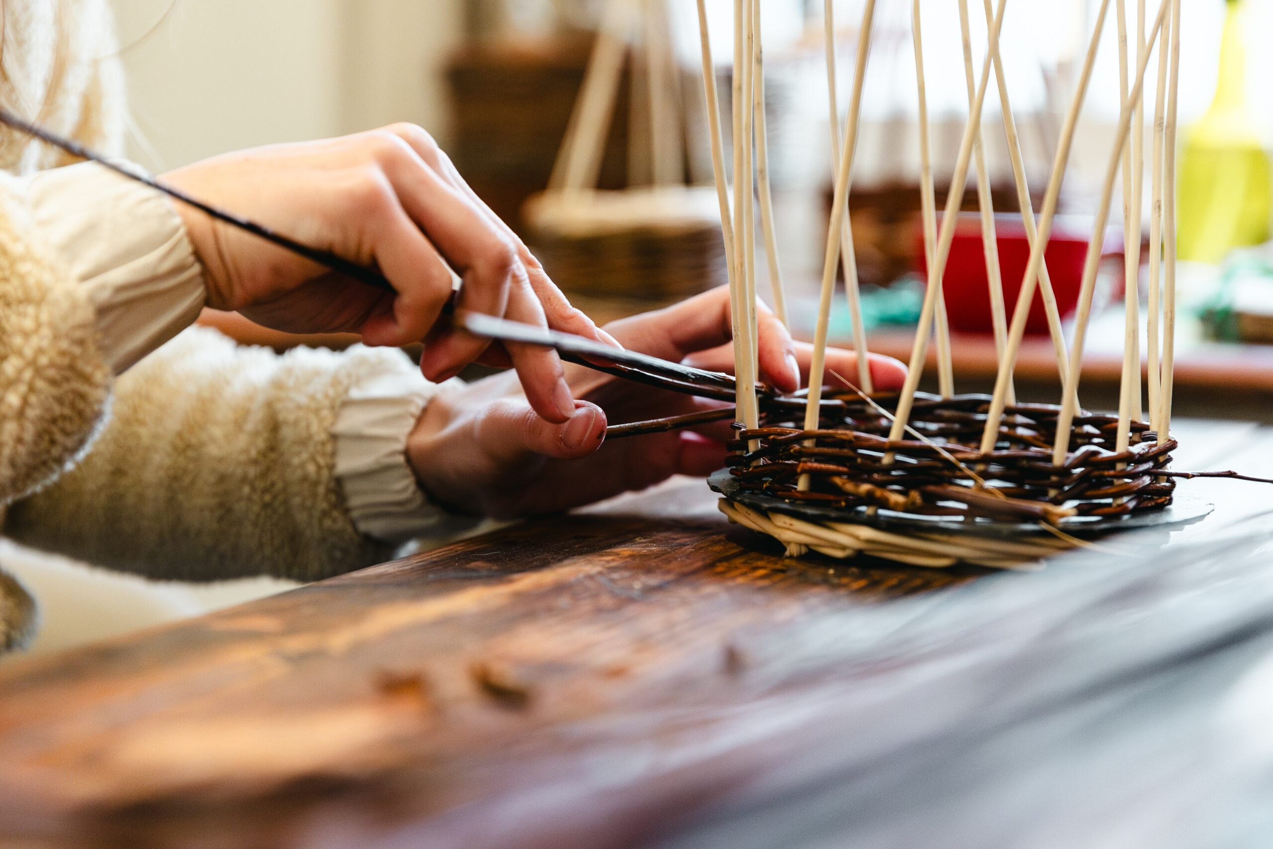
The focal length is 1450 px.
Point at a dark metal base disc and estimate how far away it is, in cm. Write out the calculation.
Pixel: (964, 526)
Endpoints: (708, 484), (1208, 515)
Size in pixels = √((1208 - 708)² + (515 - 484)²) = 501 px
Actual size ≈ 16.9 cm
Distance from the camera = focal length · actual size / size in pixels = 1450 · 16.9 / 501 = 48.9 cm
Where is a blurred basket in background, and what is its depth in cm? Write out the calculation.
Pixel: (630, 242)
Endpoints: (533, 235), (722, 247)
Size in pixels = √((722 - 533)² + (247 - 235)²) = 189 px
Actual size ≈ 16.7 cm
Distance from the camera = focal length · actual size / size in pixels = 1450 · 16.7 / 189 = 128.1 cm
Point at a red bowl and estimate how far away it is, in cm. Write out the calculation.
Pixel: (1012, 269)
Endpoints: (921, 274), (1122, 246)
Size in pixels = √((1122 - 921)² + (274 - 246)²) = 203 px
Actual size ≈ 15.4 cm
Distance from the camera = focal length · actual size / size in pixels = 1450 · 15.4 / 203 = 110.0 cm
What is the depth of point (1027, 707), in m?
0.391
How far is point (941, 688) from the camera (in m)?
0.395
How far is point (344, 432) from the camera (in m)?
0.713
